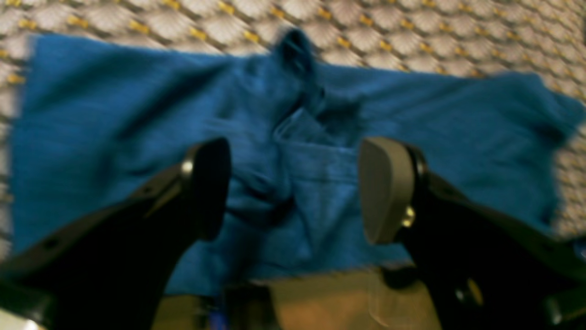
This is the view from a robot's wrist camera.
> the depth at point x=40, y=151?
Roughly 5.4 in from the viewpoint.
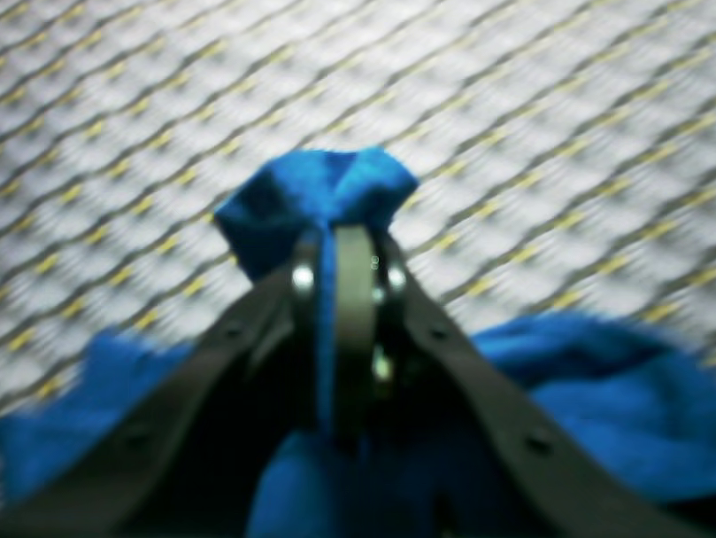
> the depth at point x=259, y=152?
Roughly 9.9 in from the viewpoint.
